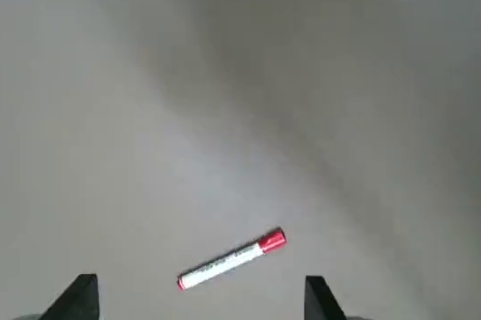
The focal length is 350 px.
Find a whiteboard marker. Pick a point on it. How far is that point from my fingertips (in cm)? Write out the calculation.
Where the fingertips would meet: pixel (203, 280), depth ≈ 15.6 cm
Whiteboard marker: pixel (276, 239), depth ≈ 41.6 cm
Forward = object depth - fingertip depth = 41.6 - 15.6 = 26.0 cm
Right of the fingertips ≈ 7.2 cm
Down from the fingertips ≈ 3.5 cm
Total distance = √(forward² + right² + down²) = √(26.0² + 7.2² + 3.5²) = 27.2 cm
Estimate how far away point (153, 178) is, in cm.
40.0
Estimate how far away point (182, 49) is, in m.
0.36
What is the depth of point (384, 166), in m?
0.40
